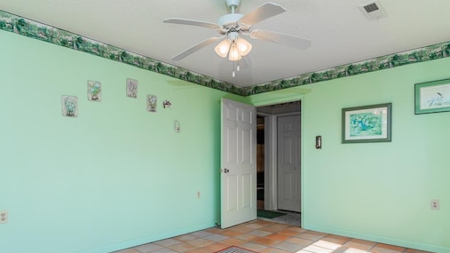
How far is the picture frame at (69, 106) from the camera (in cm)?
292.4
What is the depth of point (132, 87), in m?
3.45
